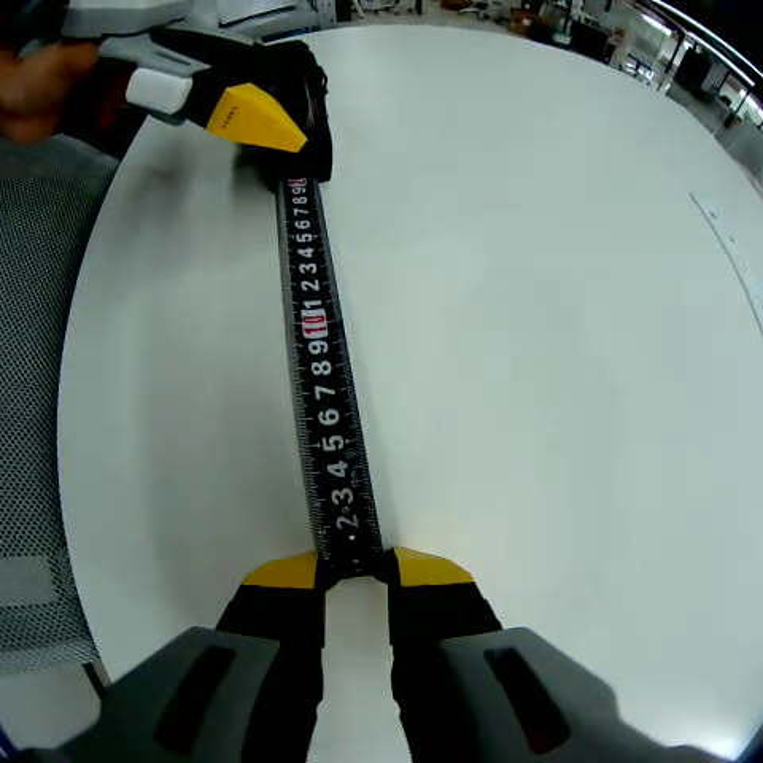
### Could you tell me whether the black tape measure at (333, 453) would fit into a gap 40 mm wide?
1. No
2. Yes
2. Yes

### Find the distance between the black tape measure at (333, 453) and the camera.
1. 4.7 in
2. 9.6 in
1. 4.7 in

